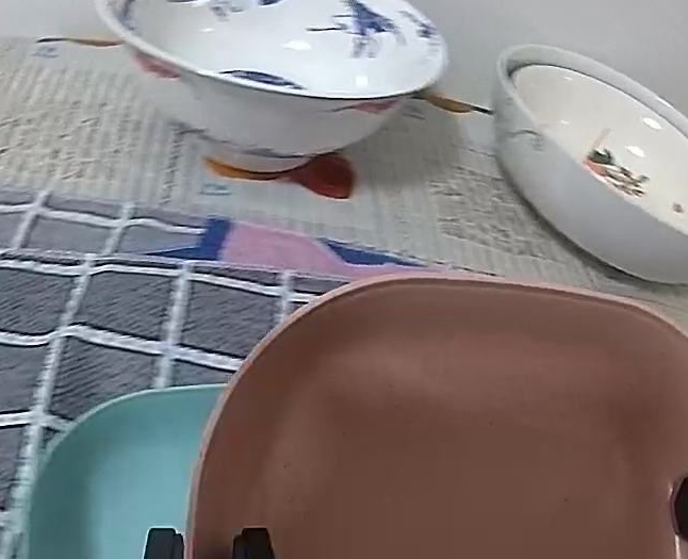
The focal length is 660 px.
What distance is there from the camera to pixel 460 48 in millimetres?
449

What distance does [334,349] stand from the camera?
136mm

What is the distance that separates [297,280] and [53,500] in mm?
140

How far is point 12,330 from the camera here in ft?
0.755

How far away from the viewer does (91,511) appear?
18.7 cm

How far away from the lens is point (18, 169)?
302mm

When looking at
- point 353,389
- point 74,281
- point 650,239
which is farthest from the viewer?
point 650,239

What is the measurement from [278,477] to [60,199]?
0.216 metres

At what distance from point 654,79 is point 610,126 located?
7.3cm

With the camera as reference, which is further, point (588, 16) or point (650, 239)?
point (588, 16)

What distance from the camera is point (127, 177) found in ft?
1.047

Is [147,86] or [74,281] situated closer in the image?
[74,281]

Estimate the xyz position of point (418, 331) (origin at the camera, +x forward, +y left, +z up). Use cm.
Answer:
(14.3, -1.6, -1.1)

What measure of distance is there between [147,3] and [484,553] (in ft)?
1.070

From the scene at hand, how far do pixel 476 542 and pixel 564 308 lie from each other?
0.058 meters

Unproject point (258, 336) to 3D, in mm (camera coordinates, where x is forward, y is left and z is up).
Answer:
(254, 33, -22)

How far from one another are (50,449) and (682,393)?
0.181 m

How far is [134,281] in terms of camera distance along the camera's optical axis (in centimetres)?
25.5

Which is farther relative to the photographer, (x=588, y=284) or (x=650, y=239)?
(x=588, y=284)

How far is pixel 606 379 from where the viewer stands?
156mm

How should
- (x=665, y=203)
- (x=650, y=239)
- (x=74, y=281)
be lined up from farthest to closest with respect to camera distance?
(x=665, y=203), (x=650, y=239), (x=74, y=281)

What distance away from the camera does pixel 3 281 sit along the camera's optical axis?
9.62 inches

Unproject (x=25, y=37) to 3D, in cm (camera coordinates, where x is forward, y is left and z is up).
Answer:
(39.3, 20.7, 17.5)
